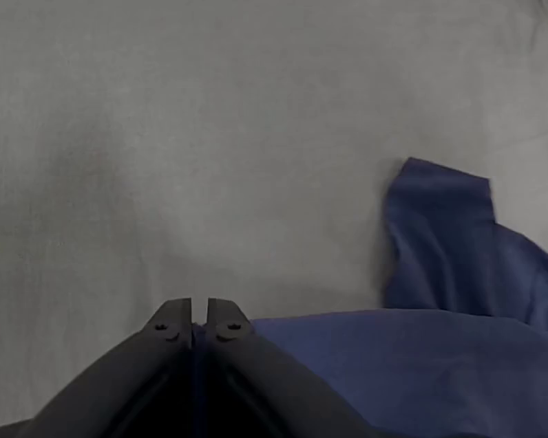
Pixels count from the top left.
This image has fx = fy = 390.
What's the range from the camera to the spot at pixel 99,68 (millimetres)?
272
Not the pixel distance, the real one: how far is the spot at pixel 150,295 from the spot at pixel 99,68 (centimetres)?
19
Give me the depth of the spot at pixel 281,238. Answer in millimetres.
261
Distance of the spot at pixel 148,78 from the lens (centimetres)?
28
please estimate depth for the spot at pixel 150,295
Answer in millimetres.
218
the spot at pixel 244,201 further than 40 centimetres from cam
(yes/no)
no
